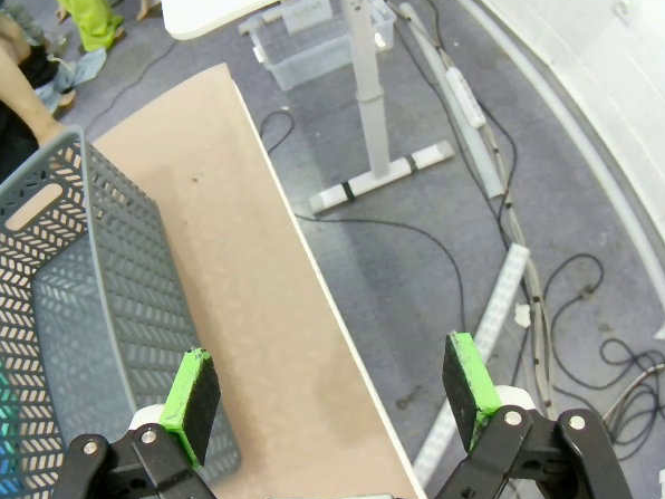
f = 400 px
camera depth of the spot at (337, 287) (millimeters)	1249
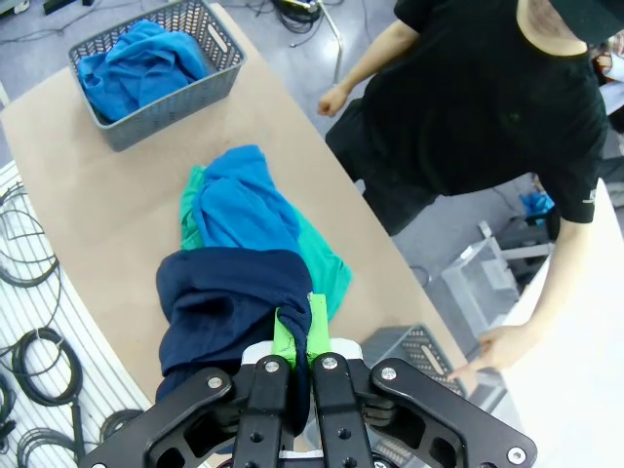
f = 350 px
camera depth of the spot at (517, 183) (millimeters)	2319
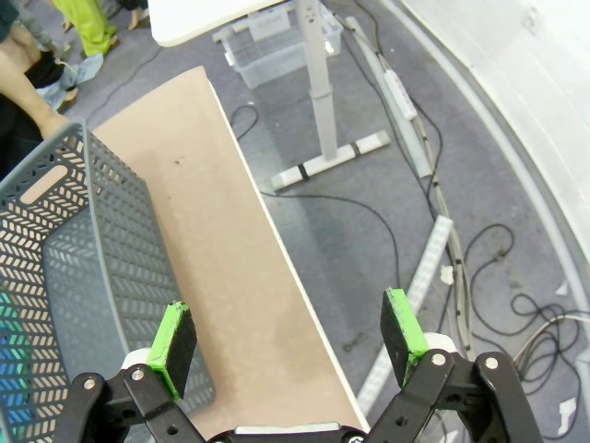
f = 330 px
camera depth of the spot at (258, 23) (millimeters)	1494
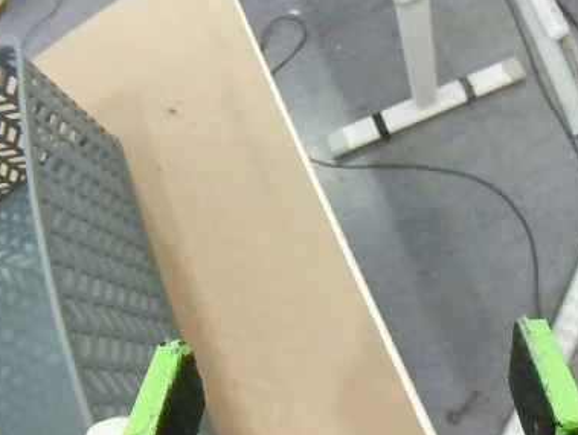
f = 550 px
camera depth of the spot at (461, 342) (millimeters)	1127
